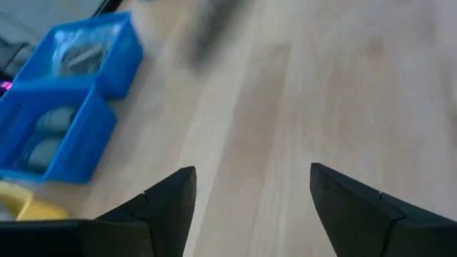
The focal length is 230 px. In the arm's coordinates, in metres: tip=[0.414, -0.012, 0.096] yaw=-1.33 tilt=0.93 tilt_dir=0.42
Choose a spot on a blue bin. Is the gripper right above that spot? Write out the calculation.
Blue bin: pixel (53, 135)
Where the gripper would land: (270, 215)
Offset right in the image ≈ -0.234 m
Offset up in the image ≈ 0.091 m
Image right, in the arm's axes = (cos(yaw), sin(yaw)) = (cos(-1.33), sin(-1.33)) = (0.238, -0.971)
Image up, in the arm's axes = (-sin(yaw), cos(yaw)) = (0.971, 0.238)
Move = offset right × image right + offset up × image up = -0.234 × (0.238, -0.971) + 0.091 × (0.971, 0.238) = (0.033, 0.249) m
Target = tip + move = (0.414, -0.012) + (0.033, 0.249) = (0.447, 0.237) m
Distance to move = √(0.033² + 0.249²) = 0.251 m
Lined up (within 0.02 m)? 0.251 ≥ 0.02, so no
